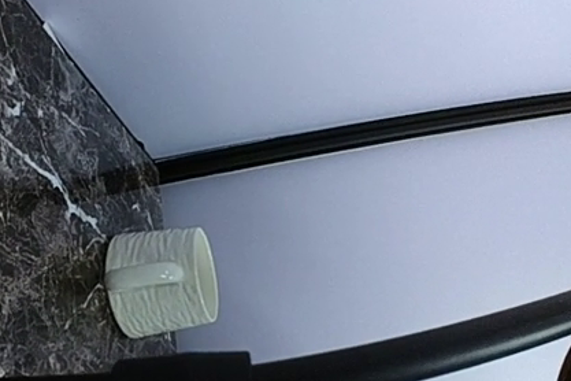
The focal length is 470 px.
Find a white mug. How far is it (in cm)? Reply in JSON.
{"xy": [162, 280], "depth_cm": 36.8}
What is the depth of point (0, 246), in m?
0.26
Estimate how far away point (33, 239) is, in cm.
30.1
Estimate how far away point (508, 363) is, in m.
0.58
